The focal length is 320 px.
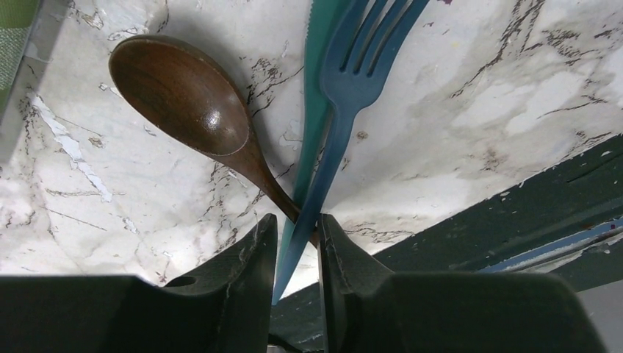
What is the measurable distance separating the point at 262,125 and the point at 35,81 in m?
0.082

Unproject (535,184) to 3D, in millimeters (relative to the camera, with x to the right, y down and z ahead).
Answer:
(100, 2, 143)

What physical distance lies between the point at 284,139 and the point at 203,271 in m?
0.064

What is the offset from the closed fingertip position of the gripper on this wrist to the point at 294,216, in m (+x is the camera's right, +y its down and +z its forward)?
(-0.002, -0.002, -0.005)

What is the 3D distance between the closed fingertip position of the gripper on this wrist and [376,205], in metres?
0.039

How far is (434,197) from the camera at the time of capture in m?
0.150

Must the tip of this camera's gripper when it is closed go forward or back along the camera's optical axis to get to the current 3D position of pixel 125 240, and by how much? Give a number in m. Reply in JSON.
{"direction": "forward", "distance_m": 0.034}

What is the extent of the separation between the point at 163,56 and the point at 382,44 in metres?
0.067

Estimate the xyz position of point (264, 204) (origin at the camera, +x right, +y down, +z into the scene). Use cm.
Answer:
(-2.4, 1.2, 15.7)

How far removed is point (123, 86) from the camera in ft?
0.330

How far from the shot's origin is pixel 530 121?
0.119 meters

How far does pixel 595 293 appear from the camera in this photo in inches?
8.10

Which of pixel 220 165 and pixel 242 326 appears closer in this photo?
pixel 242 326

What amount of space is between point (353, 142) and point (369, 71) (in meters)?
0.032

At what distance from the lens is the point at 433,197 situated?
0.150 metres

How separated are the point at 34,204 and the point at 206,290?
16.0 centimetres

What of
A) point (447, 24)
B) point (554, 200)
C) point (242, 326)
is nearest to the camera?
point (242, 326)

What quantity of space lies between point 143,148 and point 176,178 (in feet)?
0.064

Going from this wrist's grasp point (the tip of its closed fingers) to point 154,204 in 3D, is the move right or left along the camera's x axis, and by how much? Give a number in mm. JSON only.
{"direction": "left", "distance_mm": 73}

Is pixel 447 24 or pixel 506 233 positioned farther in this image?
pixel 506 233

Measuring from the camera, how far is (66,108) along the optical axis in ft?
0.396

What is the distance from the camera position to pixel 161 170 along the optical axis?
0.142m

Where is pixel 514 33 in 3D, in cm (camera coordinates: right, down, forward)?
(6.2, -4.5, 9.7)

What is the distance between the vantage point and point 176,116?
10.8 cm

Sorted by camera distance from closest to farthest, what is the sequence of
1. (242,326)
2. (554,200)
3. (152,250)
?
(242,326), (554,200), (152,250)

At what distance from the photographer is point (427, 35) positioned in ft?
0.323

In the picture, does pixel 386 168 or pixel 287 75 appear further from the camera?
pixel 386 168
